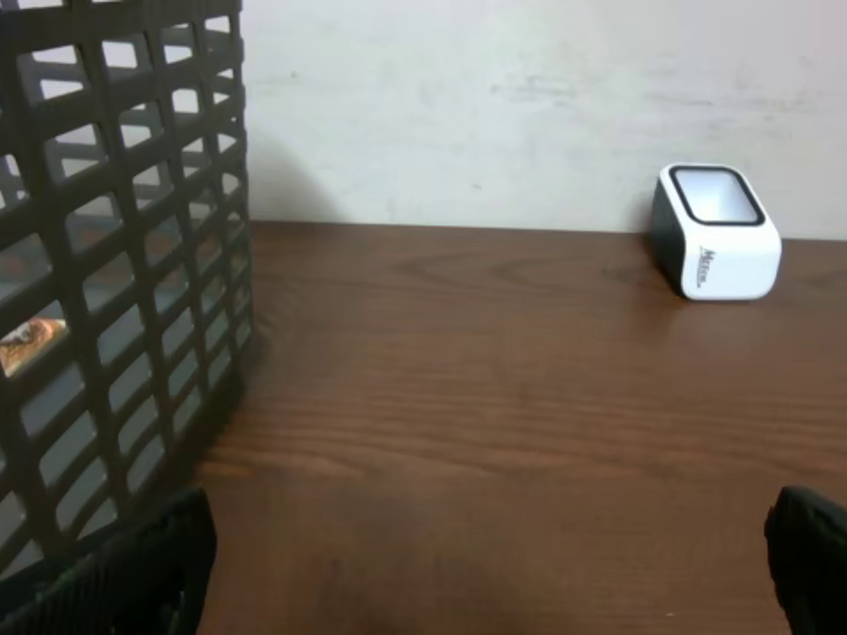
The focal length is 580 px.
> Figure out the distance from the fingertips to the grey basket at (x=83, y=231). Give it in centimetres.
Looks like 16.9 centimetres.
